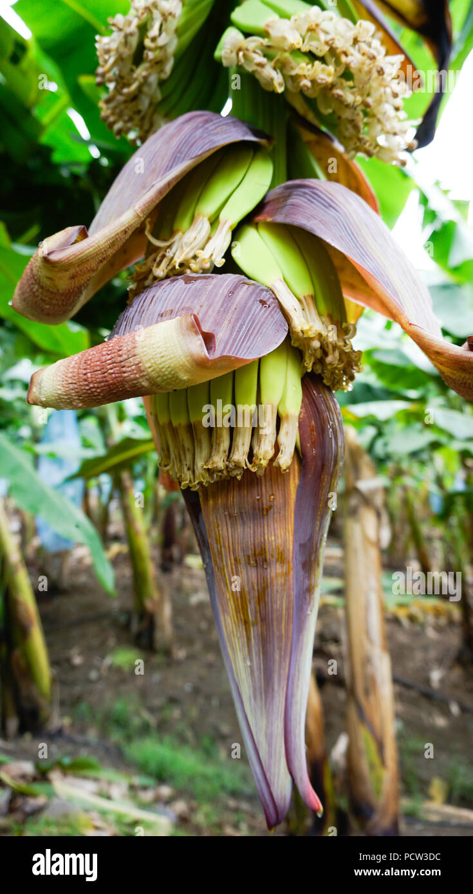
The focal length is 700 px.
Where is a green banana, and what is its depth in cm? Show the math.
Location: (331, 314)
Edges: (306, 231), (345, 390)
Apparent span = √((345 - 306)² + (390 - 231)²) = 164 px
Physical span ≈ 11.3 cm
Distance = focal length · physical span / apparent span = 700 · 11.3 / 164 = 48.2 cm
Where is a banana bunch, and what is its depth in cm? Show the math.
Location: (303, 296)
Edges: (262, 222), (351, 380)
Apparent span = √((351 - 262)² + (380 - 222)²) = 181 px
Physical span ≈ 12.2 cm
Distance = focal length · physical span / apparent span = 700 · 12.2 / 181 = 47.2 cm
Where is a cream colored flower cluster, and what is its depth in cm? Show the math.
Location: (331, 76)
Edges: (229, 29), (413, 144)
Apparent span = √((413 - 229)² + (144 - 29)²) = 217 px
Physical span ≈ 15.6 cm
Distance = focal length · physical span / apparent span = 700 · 15.6 / 217 = 50.3 cm
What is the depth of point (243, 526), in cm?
43.7
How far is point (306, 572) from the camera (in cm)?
45.5
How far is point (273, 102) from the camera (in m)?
0.540
